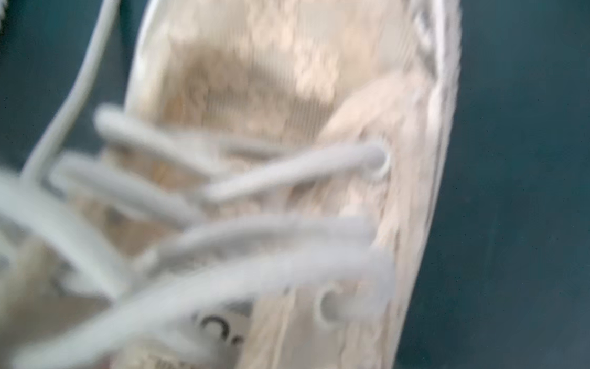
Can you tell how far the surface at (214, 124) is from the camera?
Somewhere near 10.5 cm.
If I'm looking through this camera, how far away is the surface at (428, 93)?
It's 8.1 cm away.
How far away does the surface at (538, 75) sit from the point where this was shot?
Estimated at 12.4 cm.
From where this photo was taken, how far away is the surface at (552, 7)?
Maybe 12.4 cm.
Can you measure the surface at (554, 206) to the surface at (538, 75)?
I get 4.5 cm.
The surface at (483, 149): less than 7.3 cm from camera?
no
